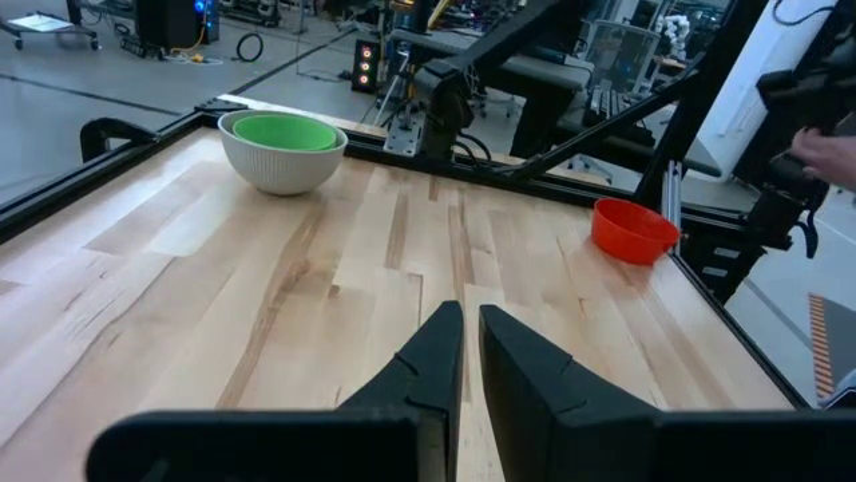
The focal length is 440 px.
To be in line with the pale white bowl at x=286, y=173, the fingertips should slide 7 inches to the left.
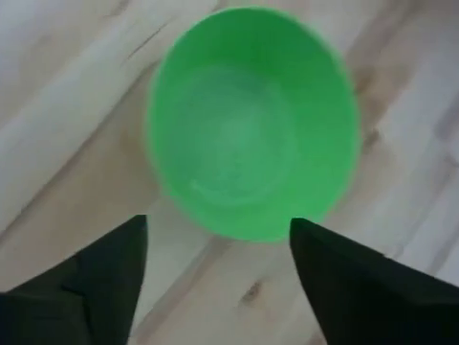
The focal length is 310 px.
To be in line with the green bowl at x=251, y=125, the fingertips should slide 1 inch to the right.
